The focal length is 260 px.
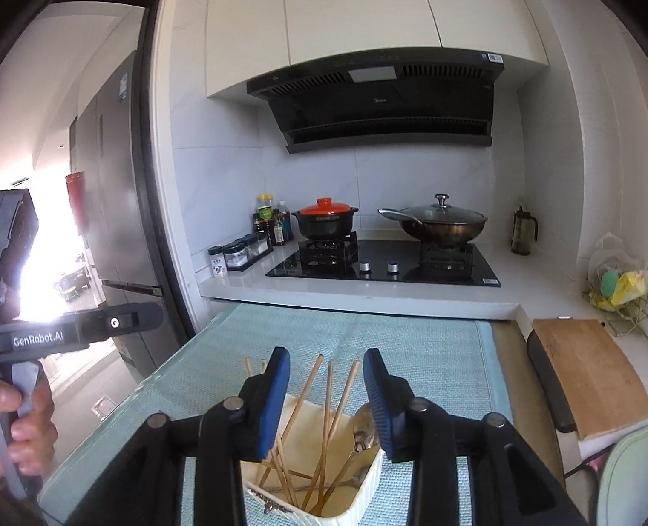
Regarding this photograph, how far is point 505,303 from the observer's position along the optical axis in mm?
539

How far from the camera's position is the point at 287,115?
950mm

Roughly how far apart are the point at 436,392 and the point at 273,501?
0.348 metres

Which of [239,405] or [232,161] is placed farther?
[232,161]

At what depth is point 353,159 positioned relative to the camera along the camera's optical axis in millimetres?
1109

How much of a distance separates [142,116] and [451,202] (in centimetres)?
125.3

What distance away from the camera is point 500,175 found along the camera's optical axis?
2.945 feet

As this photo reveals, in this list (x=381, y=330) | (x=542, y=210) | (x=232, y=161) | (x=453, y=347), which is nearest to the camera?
(x=453, y=347)

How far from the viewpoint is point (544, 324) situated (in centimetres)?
39.8

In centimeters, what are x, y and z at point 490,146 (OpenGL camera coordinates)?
(65.6, 48.3, -81.6)

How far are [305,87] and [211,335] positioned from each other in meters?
0.901

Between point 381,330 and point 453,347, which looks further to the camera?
point 381,330

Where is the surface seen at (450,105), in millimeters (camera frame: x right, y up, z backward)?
(460, 595, -757)

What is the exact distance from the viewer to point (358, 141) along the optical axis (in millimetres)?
995

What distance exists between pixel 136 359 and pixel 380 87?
202.5 centimetres

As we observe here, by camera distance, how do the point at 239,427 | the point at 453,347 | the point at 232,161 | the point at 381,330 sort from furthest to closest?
the point at 232,161 > the point at 381,330 > the point at 453,347 > the point at 239,427

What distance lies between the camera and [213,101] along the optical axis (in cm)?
86.5

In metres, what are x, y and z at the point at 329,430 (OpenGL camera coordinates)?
(0.006, -0.192, -0.256)

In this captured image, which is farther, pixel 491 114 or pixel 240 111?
pixel 240 111

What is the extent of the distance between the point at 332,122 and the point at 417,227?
1.824 ft

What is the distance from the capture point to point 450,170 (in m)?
0.978

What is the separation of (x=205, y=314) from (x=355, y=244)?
64.8 centimetres

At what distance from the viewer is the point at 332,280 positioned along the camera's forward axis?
790 millimetres
